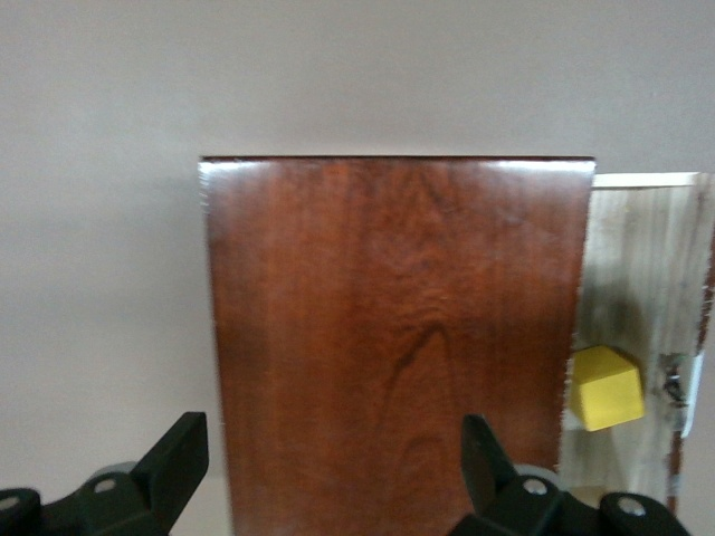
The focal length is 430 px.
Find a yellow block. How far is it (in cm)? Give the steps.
Position in the image: (607, 393)
Edges: (597, 346), (610, 425)
Apparent size = √((610 − 597)² + (425 − 346)²) = 80 px
Actual size ≈ 6.9 cm
Distance = focal length × actual size ÷ apparent size = 430 × 6.9 ÷ 80 = 37.1 cm
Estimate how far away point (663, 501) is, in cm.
36.7
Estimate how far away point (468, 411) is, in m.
0.319
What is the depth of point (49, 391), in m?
0.546
